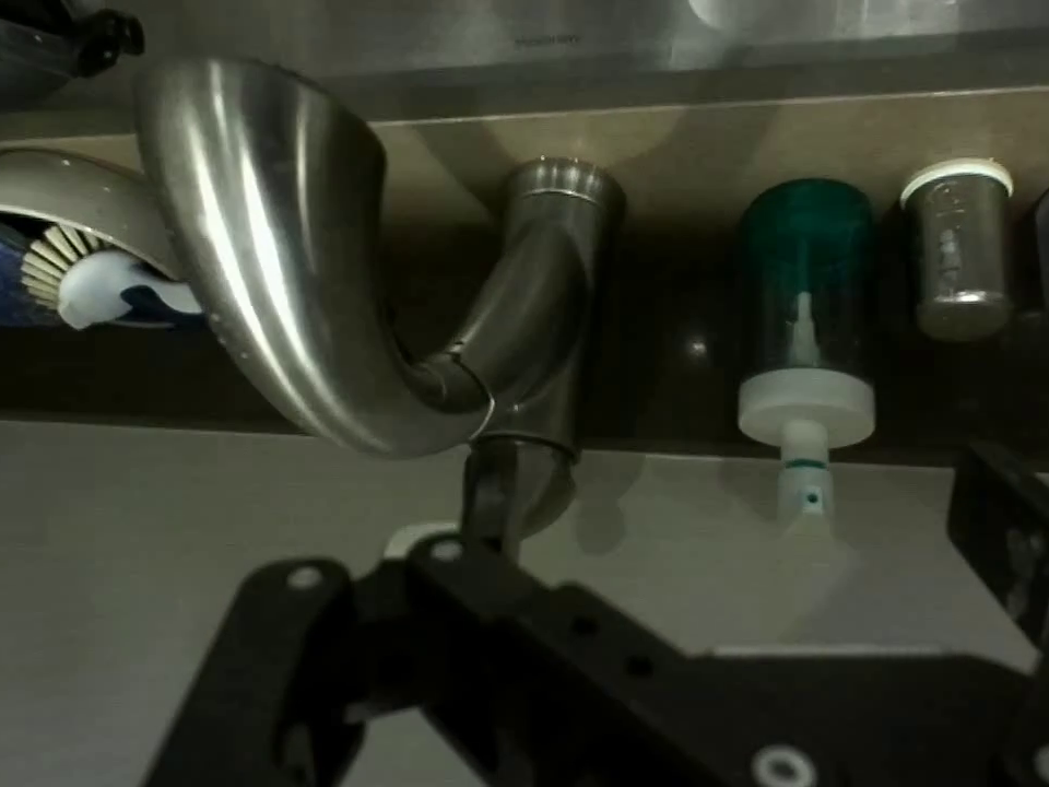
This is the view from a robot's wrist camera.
Between the brush near (108, 291) and the metal canister near (963, 246), the one that comes first in depth is the metal canister.
In real life, the metal canister near (963, 246) is about 8.1 cm long.
